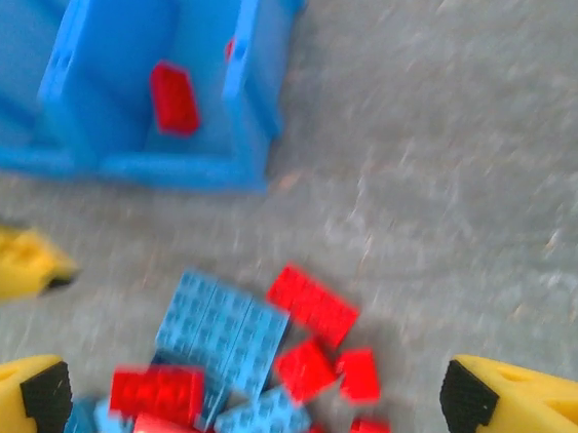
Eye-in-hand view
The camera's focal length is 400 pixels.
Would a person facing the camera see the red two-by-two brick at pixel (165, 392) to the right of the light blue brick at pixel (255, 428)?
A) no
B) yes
B

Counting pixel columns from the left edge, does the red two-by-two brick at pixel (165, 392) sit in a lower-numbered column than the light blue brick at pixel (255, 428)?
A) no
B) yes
B

